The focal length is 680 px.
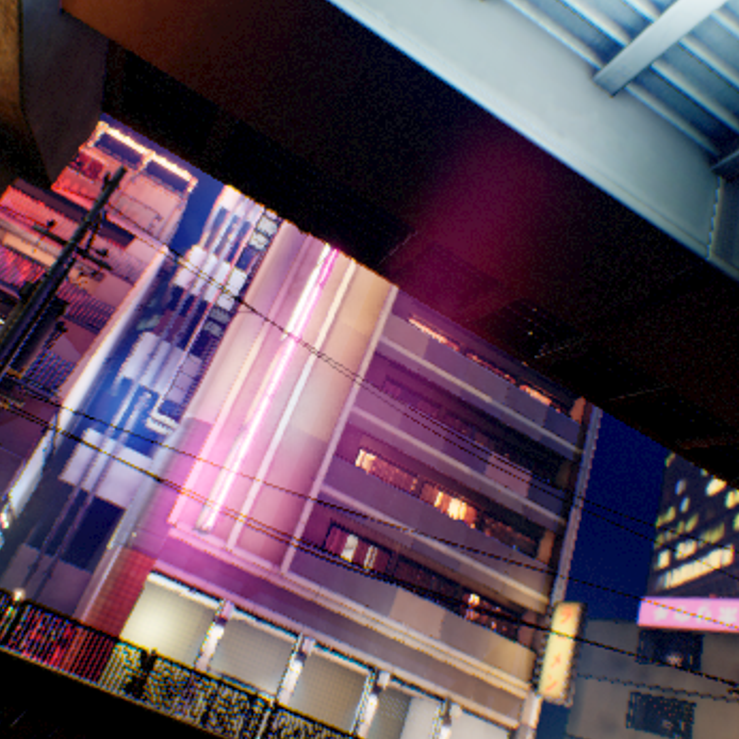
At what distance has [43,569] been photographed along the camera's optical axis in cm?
2364

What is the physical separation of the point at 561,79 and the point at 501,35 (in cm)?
79

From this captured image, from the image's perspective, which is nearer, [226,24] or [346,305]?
[226,24]

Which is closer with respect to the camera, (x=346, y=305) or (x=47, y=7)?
(x=47, y=7)

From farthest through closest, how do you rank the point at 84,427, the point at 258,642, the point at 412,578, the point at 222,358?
the point at 84,427 > the point at 258,642 > the point at 412,578 > the point at 222,358

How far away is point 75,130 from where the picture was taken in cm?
996

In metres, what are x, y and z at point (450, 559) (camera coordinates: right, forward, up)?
(2.87, 24.98, -6.86)

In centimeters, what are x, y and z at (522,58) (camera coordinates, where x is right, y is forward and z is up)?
(156, 705, 320)

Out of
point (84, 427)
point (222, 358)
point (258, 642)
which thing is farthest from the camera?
point (84, 427)

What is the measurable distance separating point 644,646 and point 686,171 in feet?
110

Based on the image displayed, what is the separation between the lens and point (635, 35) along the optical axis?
23.5 ft

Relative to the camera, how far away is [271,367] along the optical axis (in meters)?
23.2

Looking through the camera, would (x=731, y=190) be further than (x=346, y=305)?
No

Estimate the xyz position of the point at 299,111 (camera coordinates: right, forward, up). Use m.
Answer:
(-0.79, 7.43, 2.84)

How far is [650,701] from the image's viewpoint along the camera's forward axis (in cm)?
3359

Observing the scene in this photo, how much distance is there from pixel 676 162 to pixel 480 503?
70.8ft

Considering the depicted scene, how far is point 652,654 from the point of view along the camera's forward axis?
3479cm

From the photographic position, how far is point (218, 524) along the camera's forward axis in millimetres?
21841

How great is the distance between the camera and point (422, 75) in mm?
6512

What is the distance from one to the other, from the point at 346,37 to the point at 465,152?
1.68 meters

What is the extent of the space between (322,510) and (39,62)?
19.5 m

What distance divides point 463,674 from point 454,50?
22.4 metres

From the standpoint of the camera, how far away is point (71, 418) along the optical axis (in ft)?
87.9
